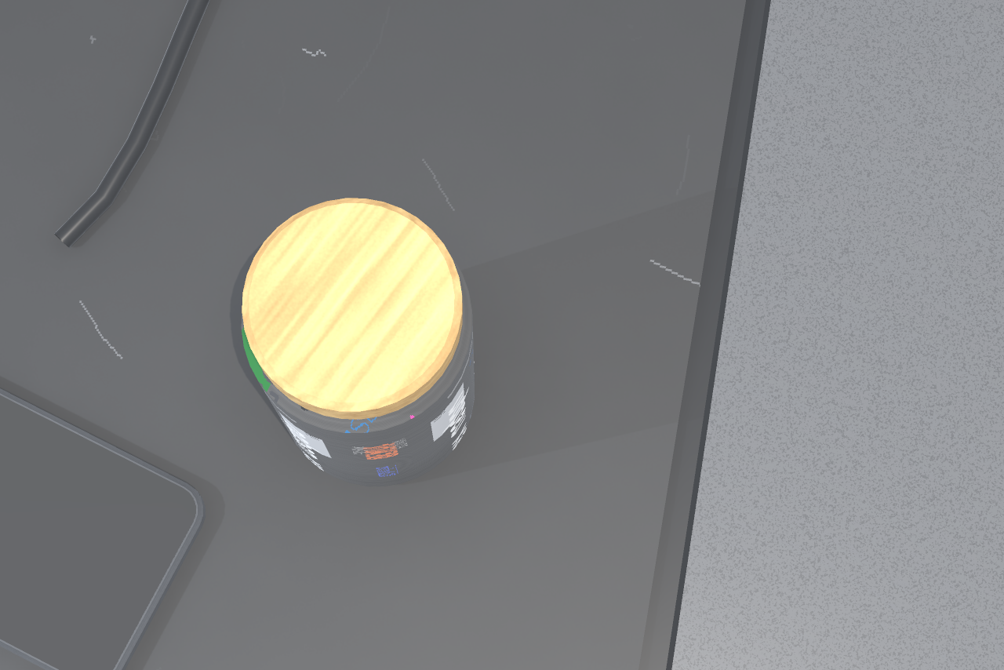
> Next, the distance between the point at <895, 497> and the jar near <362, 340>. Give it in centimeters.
About 84.4 cm, straight-line.
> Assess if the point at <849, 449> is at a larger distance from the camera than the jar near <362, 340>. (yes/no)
yes
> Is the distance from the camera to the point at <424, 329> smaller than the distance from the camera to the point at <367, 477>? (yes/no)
yes
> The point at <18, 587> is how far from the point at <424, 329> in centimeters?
Roughly 18.4 cm.
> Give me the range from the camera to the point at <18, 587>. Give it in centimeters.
The camera is 58.3 cm from the point at <18, 587>.
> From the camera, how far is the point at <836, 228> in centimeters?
Maybe 130.5 cm.
